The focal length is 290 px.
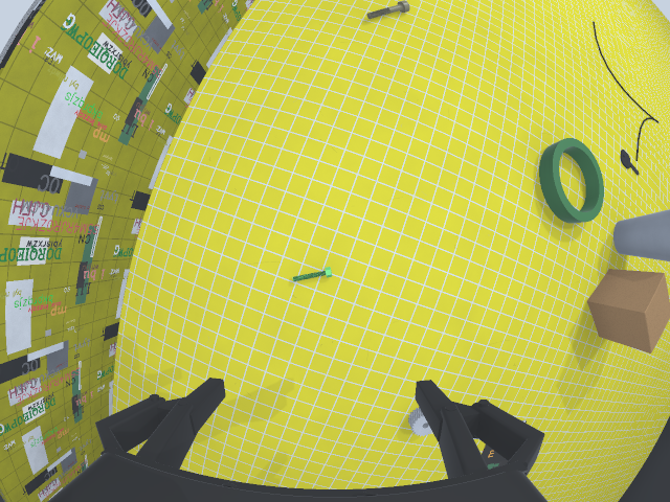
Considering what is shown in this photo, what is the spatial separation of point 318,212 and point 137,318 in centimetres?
22.1

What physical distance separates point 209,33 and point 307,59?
205mm

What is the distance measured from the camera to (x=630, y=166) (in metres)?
0.260

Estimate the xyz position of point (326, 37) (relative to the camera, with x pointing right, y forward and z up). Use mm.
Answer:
(-10, 253, 230)

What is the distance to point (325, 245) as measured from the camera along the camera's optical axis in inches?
10.03

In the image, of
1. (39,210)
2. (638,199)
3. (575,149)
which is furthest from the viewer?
(638,199)

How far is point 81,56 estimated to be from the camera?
0.147 meters

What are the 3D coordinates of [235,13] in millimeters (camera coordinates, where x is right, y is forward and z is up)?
(-160, 335, 382)

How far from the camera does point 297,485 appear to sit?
25.6 centimetres

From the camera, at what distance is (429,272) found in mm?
257

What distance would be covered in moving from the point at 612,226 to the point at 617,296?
107 millimetres

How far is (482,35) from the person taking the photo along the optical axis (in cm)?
25.6

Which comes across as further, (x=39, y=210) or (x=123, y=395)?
(x=123, y=395)

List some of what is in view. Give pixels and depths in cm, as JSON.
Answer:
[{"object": "key", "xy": [627, 162], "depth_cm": 25.8}, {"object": "gear", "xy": [419, 423], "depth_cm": 24.1}, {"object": "bolt", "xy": [314, 274], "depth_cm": 25.0}, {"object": "box", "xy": [631, 307], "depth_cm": 18.7}, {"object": "cup", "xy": [644, 236], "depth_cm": 20.3}]

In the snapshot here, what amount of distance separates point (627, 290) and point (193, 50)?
0.630m

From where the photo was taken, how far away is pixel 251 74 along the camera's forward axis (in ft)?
0.828

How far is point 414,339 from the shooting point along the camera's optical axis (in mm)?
257
